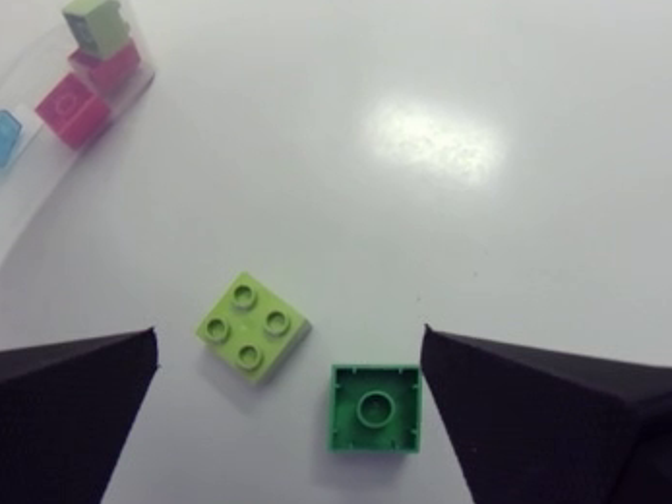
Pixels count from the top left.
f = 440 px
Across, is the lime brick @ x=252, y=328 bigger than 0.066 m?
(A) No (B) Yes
A
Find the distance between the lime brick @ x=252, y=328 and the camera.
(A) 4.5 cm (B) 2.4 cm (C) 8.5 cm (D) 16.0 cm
D
